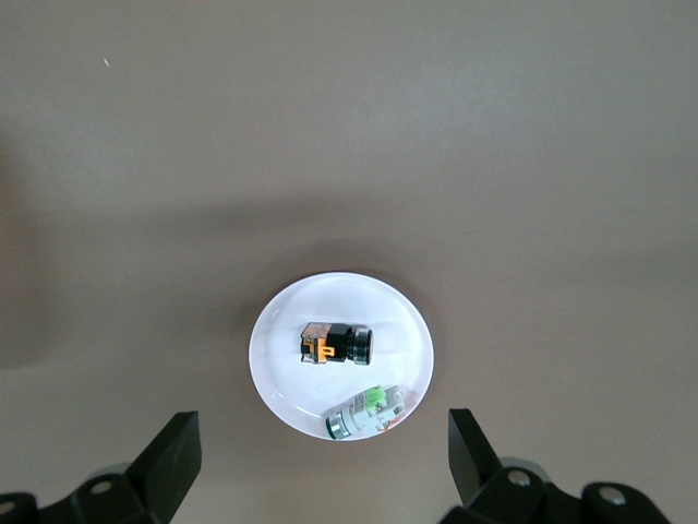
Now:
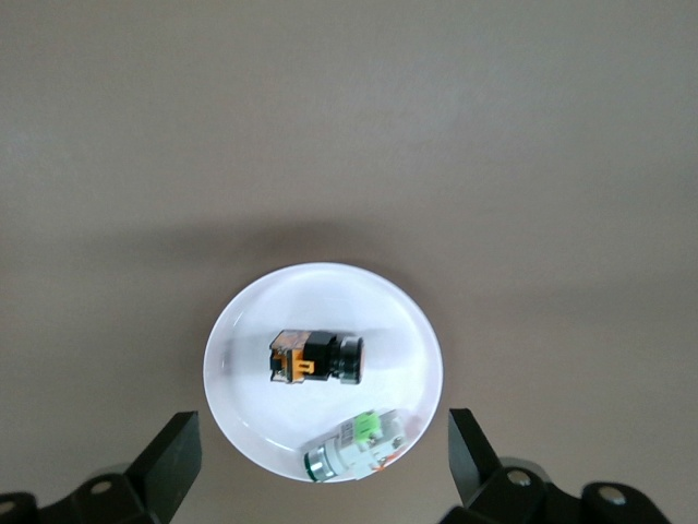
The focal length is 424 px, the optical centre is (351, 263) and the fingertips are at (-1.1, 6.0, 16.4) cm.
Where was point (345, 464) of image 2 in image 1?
[357, 426]
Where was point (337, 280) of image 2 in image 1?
[352, 284]
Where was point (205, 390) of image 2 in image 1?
[250, 369]
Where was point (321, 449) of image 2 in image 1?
[339, 414]
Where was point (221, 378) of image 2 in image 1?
[262, 359]
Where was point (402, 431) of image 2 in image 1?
[402, 402]
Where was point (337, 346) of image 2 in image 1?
[352, 336]
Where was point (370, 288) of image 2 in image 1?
[378, 291]
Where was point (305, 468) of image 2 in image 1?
[327, 429]
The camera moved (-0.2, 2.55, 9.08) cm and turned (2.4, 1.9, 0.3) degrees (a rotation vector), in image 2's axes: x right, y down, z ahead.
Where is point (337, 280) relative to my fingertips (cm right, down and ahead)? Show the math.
In image 1: (352, 284)
Lens distortion: small
Without the rotation = (352, 284) rotated by (-2.4, -1.9, -0.3) degrees = (338, 302)
Disparity in y = 302 - 280 = 22 px
Pixels from centre = 302 - 263 = 39 px
Depth = (focal length * move down - pixels from centre * move ahead) / disparity = (424 * 2.55 - 39 * 9.08) / 22 = (1081.2 - 354.12) / 22 = 727.08 / 22 = 33.0 cm
Right of the camera = (x - centre x) * depth / focal length = (337 - 351) * 33.0 / 424 = -1.1 cm
Down from the camera = (y - centre y) * depth / focal length = (280 - 263) * 33.0 / 424 = 1.3 cm
Offset = (right, down, depth) - fingertips = (-1.1, 1.3, 33.0) - (-1.1, 6.0, 16.4) = (0.0, -4.7, 16.6) cm
Would the fingertips close on that exact spot? no
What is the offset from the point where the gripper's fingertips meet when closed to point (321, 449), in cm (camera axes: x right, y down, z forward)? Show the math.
In image 1: (339, 414)
Lens distortion: small
Without the rotation = (339, 414) rotated by (-2.4, -1.9, -0.3) degrees = (325, 435)
Disparity in y = 435 - 449 = -14 px
Pixels from centre = 435 - 263 = 172 px
Depth = (focal length * move down - pixels from centre * move ahead) / disparity = (424 * 2.55 - 172 * 9.08) / (-14) = (1081.2 - 1561.76) / (-14) = -480.56 / (-14) = 34.3 cm
Right of the camera = (x - centre x) * depth / focal length = (321 - 351) * 34.3 / 424 = -2.4 cm
Down from the camera = (y - centre y) * depth / focal length = (449 - 263) * 34.3 / 424 = 15.0 cm
Offset = (right, down, depth) - fingertips = (-2.4, 15.0, 34.3) - (-1.1, 6.0, 16.4) = (-1.3, 9.0, 17.9) cm
Would the fingertips close on that exact spot? no
